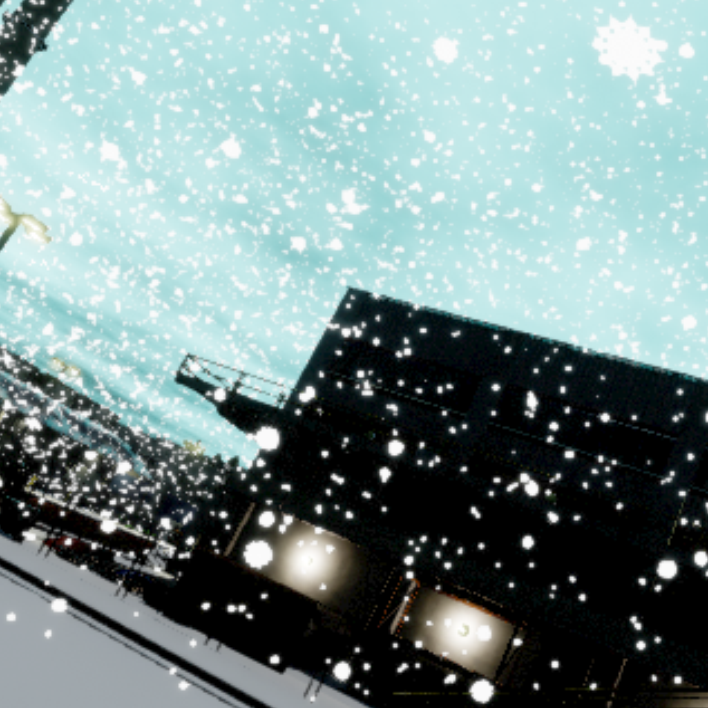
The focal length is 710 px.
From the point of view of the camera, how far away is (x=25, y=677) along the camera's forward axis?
33.7 ft

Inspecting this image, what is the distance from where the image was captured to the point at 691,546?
22.1 metres

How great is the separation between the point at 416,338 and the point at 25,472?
15.3 metres

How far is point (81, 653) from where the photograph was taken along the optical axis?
1309 cm

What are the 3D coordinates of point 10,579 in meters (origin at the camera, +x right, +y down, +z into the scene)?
(-7.70, 5.33, 17.47)

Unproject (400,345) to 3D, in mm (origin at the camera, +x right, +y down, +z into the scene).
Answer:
(2237, -215, 31133)

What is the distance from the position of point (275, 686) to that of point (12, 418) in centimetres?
6762

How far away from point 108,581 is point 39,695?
15.3 meters

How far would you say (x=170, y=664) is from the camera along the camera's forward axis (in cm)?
1496

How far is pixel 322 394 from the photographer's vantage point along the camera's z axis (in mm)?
31492

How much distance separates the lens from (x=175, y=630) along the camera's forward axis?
18.5 m

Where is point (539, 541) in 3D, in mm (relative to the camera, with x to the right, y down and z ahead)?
(6344, 6408, 22958)

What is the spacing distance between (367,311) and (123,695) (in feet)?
75.3

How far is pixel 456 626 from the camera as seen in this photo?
2407 centimetres

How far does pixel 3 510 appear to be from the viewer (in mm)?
23985
